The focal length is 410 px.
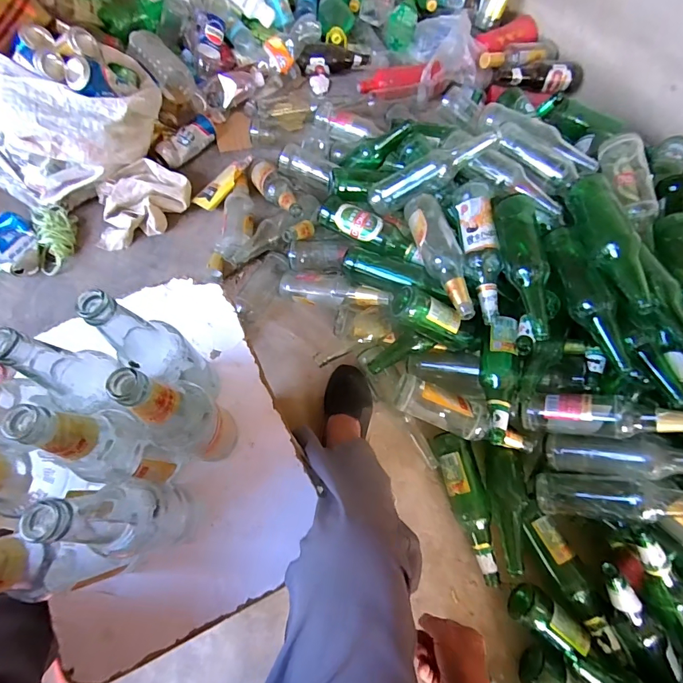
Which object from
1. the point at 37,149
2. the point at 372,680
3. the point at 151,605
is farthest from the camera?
the point at 37,149

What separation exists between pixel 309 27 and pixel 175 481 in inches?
46.53

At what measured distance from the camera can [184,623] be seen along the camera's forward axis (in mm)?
455

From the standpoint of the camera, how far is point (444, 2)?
45.29 inches

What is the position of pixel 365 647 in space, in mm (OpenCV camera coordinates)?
(18, 230, 308)

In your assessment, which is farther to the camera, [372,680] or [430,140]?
[430,140]

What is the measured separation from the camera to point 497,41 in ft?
3.514

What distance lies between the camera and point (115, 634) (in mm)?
452

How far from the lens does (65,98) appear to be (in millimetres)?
816

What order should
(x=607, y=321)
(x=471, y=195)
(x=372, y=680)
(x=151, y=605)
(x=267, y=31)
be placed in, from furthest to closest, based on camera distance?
(x=267, y=31)
(x=471, y=195)
(x=607, y=321)
(x=151, y=605)
(x=372, y=680)

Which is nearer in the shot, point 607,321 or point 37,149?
point 607,321

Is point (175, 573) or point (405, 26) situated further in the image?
point (405, 26)

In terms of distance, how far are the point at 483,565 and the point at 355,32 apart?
1.422 metres

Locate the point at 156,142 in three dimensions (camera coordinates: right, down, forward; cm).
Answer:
(-46.4, -49.7, 102.4)

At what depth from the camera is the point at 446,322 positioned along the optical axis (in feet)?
2.360

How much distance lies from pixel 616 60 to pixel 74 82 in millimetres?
1258

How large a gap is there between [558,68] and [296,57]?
0.689 m

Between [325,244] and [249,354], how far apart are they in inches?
16.19

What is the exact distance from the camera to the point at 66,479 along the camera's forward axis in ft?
1.218

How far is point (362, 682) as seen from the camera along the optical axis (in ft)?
1.010

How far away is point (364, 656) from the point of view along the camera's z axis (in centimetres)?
30.8

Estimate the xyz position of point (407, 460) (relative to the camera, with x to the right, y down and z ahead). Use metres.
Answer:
(0.130, 0.233, 0.803)

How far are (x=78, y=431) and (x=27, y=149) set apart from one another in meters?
0.822
